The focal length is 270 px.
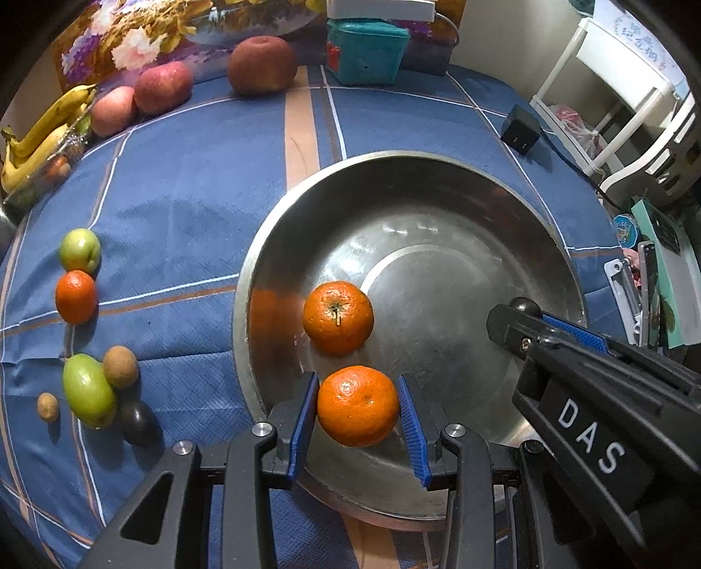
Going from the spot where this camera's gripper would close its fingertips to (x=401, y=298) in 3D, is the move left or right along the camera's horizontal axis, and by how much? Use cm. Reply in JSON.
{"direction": "right", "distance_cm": 2.9}

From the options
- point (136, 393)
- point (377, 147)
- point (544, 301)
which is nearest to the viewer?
point (136, 393)

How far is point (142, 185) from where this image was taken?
0.526 ft

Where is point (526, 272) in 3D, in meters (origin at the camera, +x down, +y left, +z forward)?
(-0.027, -0.135, 0.179)

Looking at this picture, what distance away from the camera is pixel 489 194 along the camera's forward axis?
0.559ft

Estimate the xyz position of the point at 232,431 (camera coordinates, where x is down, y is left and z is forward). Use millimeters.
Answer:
(68, 68, 127)

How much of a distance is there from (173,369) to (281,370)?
2.83 inches

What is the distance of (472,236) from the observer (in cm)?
18.3

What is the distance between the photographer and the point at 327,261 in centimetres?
16.2

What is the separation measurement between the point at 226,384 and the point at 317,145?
0.184m

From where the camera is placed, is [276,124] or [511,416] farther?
[276,124]

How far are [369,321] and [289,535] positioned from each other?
13.6 cm

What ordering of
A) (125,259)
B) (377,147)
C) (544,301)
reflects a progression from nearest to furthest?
(125,259), (544,301), (377,147)

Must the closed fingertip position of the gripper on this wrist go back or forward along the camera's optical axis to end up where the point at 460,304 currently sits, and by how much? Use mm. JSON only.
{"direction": "forward", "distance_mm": 38}

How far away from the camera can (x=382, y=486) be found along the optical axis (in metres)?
0.118

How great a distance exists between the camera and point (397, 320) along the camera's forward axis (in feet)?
0.523

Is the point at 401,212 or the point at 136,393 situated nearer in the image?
the point at 136,393

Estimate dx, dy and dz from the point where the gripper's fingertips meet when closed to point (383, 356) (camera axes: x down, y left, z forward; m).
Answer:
(-0.007, -0.017, 0.022)

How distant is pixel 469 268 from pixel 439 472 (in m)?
0.148

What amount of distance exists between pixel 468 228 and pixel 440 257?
37 millimetres

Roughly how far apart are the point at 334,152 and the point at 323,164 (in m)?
0.017

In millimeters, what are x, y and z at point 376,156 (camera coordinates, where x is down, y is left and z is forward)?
(-98, -14, 154)

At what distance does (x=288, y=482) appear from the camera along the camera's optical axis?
62 millimetres

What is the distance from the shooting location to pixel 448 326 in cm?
16.3

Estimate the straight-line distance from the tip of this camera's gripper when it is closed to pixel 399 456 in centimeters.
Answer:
5.7

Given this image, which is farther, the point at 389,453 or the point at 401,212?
the point at 401,212

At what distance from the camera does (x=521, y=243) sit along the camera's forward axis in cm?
17.7
